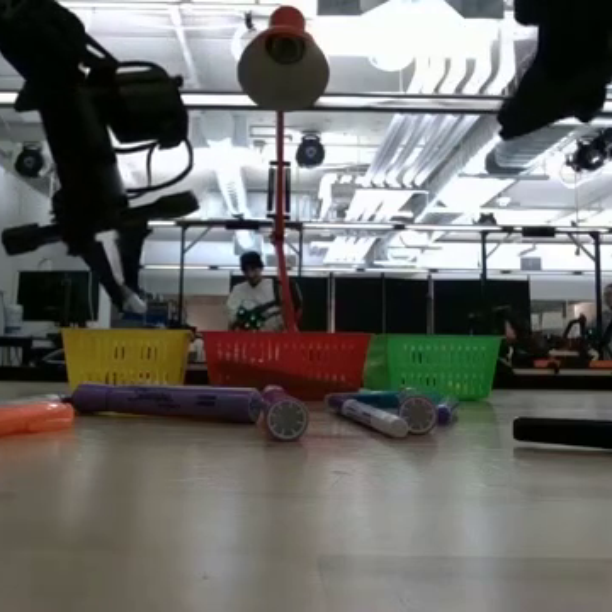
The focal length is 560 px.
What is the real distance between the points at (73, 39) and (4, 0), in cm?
6.4
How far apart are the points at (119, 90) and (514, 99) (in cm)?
35.2
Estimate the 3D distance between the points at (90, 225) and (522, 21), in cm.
44.1
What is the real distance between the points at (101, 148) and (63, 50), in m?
0.087
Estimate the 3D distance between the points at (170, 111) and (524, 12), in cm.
33.7
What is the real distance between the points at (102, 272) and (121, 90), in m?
0.171
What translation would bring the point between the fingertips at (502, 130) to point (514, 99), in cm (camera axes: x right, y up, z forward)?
0.0, 1.8, -2.5
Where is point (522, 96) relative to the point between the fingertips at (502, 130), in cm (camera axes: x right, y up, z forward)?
0.5, 1.9, -2.9
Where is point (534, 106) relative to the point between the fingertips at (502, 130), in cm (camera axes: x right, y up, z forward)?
1.3, 0.9, -3.3
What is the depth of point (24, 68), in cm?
52.2
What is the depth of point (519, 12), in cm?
50.2
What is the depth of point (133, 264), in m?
0.527
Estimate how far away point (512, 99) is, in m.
0.468
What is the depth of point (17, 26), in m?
0.477
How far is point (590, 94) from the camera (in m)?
0.526
